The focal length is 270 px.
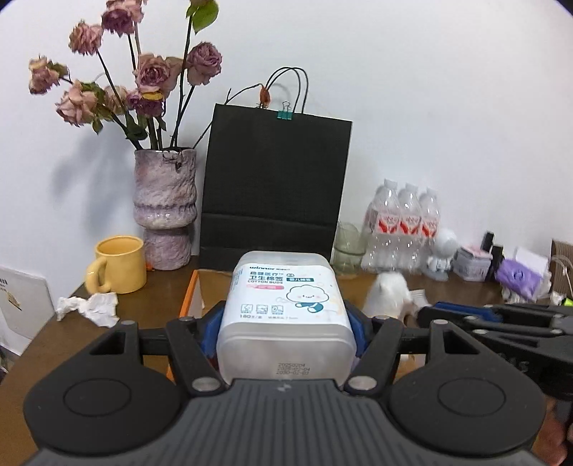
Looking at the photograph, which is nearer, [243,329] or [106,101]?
[243,329]

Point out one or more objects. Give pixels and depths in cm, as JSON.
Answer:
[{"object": "translucent cotton bud box", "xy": [285, 308], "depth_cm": 11.8}]

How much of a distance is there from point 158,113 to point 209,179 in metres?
0.153

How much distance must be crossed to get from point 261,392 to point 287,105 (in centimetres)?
58.0

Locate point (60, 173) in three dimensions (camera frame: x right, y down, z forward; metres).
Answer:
(-0.607, -0.180, 0.517)

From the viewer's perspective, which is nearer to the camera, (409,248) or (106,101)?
(106,101)

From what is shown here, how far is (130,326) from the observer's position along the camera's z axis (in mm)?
84

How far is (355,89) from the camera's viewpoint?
1.739ft

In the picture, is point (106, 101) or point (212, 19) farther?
point (106, 101)

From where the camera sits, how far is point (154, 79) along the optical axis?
30.3 centimetres

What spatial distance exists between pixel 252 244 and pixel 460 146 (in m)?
0.614

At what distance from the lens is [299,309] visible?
0.390 feet

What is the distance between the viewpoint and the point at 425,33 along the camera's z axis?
1.556 ft

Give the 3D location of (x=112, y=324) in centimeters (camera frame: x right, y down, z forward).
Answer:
(-25.1, 12.3, 31.6)

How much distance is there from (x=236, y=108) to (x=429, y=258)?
607 mm

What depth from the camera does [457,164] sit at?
2.004ft

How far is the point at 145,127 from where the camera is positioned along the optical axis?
0.419 metres

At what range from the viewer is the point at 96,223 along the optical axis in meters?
0.576
